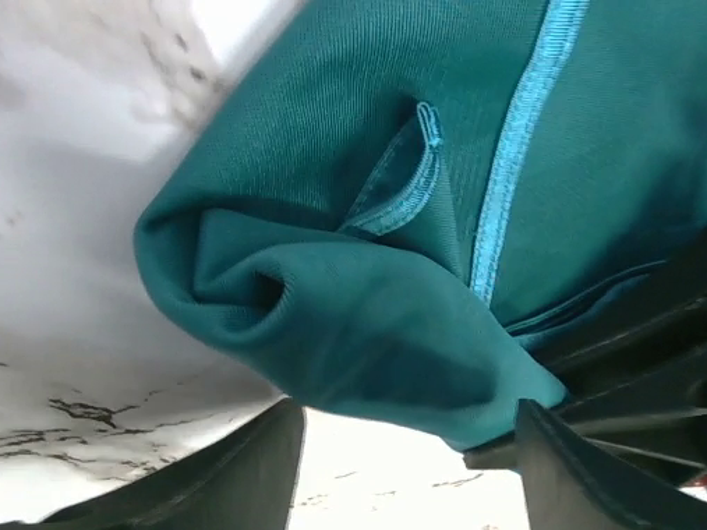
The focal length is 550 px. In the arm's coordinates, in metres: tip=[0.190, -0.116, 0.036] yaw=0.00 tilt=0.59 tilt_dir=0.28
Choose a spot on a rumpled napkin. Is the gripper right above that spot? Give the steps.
Rumpled napkin: pixel (399, 168)
Going straight down, the gripper lands at: (406, 408)
Offset right in the image ≈ 0.009 m
Offset up in the image ≈ 0.060 m
Image right, in the arm's axes = (cos(yaw), sin(yaw)) = (cos(0.00), sin(0.00)) = (1.000, 0.000)
Image up, in the arm's axes = (-sin(yaw), cos(yaw)) = (0.000, 1.000)
Move = offset right × image right + offset up × image up = 0.009 × (1.000, 0.000) + 0.060 × (0.000, 1.000) = (0.009, 0.060) m
Goal = tip + move = (0.190, -0.116) + (0.009, 0.060) = (0.199, -0.056) m
Distance to move = √(0.009² + 0.060²) = 0.061 m
Lined up (within 0.02 m)? 0.061 ≥ 0.02, so no
